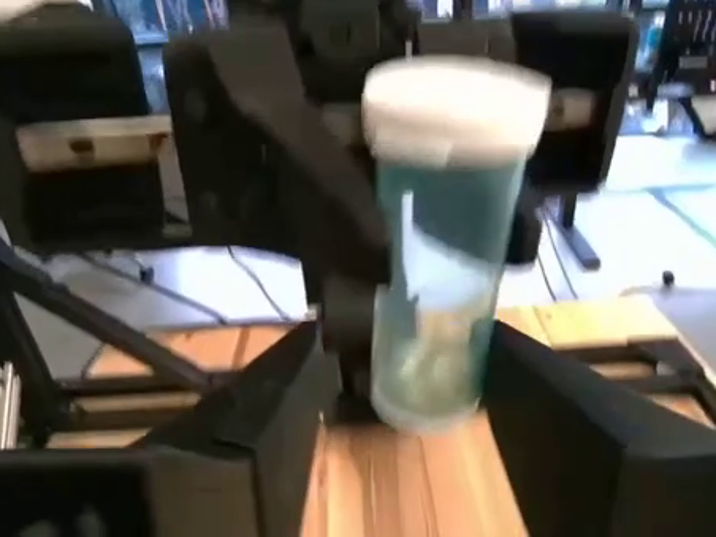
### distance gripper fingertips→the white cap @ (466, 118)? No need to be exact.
about 0.05 m

